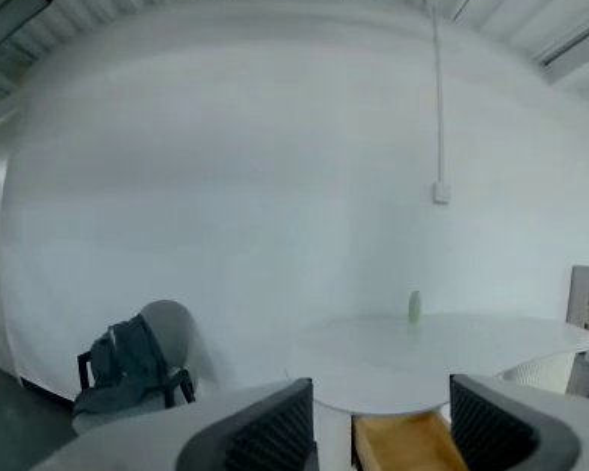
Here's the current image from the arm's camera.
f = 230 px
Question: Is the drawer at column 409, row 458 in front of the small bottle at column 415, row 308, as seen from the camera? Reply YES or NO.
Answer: YES.

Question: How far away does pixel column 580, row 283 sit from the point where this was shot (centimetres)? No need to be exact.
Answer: About 64cm from the camera.

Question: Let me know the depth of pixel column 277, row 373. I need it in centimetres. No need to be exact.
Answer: 92cm.

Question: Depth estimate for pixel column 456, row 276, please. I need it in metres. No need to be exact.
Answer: Its depth is about 0.85m.

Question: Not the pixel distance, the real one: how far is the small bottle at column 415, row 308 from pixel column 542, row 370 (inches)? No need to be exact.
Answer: Roughly 22in.

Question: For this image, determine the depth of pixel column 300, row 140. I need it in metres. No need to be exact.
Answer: Estimated at 0.96m.

